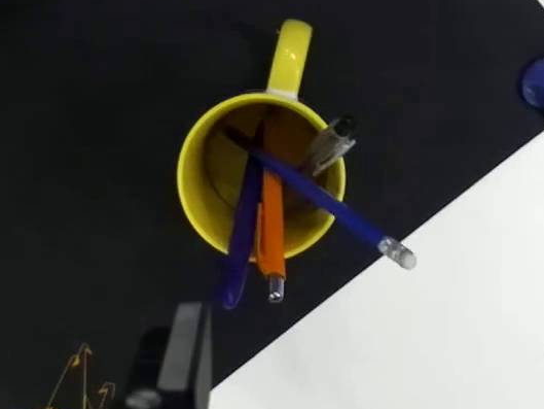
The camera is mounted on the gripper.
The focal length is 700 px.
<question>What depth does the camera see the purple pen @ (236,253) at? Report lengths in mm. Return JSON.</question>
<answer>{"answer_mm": 334}</answer>
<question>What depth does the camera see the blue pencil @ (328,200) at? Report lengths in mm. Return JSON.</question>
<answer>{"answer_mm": 329}</answer>
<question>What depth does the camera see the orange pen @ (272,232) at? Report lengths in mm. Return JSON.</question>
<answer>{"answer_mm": 344}</answer>
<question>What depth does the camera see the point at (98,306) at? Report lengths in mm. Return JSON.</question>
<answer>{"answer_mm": 455}</answer>
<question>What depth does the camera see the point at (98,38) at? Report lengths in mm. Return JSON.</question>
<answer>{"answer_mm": 425}</answer>
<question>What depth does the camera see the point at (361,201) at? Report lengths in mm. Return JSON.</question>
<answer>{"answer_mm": 441}</answer>
